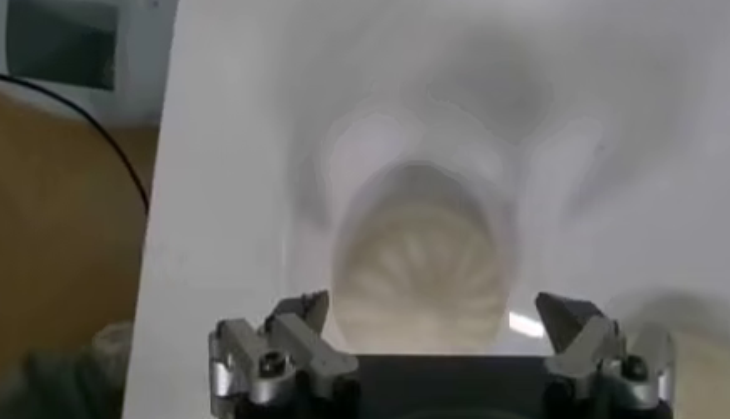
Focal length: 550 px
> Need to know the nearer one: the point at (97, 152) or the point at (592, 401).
the point at (592, 401)
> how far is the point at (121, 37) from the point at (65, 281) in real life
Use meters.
around 0.553 metres
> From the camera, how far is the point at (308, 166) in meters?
around 0.254 metres
